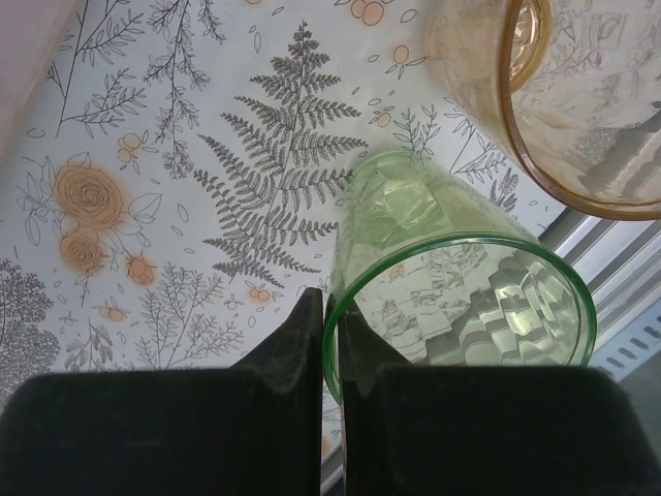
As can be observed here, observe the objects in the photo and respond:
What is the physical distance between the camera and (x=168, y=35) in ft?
0.68

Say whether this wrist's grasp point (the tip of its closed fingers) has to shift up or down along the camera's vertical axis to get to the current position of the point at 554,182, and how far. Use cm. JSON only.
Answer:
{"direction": "up", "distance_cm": 3.5}

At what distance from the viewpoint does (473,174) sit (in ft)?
0.79

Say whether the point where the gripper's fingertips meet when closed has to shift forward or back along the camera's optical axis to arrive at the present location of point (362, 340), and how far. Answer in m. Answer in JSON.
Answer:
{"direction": "back", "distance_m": 0.054}

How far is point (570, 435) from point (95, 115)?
0.852 ft

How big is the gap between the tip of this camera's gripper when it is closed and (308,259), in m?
0.12

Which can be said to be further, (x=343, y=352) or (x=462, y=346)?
(x=462, y=346)

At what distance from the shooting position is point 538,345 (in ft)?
0.52

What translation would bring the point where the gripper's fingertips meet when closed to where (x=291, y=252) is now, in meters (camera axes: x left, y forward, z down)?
(0.024, 0.116, -0.016)

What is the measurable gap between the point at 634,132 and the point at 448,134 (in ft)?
0.35

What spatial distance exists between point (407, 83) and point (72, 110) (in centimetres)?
18.5

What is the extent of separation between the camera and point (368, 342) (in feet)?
0.31

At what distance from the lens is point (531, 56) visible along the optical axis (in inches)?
8.22

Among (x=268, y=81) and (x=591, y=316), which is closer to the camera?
(x=591, y=316)

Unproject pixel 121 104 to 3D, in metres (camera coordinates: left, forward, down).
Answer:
(0.113, 0.222, -0.080)

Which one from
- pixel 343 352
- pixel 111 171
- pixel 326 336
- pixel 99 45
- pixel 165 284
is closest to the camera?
pixel 343 352

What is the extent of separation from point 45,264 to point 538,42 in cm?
32.6

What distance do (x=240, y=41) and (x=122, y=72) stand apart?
0.07m

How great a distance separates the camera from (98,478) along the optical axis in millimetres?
29

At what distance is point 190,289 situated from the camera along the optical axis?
279 millimetres

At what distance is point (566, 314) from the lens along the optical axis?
14.8 cm

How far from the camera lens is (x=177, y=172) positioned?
24.0 cm

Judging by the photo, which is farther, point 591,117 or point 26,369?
point 26,369

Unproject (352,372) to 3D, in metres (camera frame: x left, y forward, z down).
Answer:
(-0.005, 0.075, 0.023)

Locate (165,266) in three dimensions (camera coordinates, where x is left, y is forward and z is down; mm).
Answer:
(108, 270, 12)

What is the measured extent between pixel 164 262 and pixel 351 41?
178 millimetres

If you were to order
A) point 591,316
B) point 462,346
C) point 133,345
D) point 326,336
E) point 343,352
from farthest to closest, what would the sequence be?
point 133,345 > point 462,346 > point 591,316 > point 326,336 > point 343,352
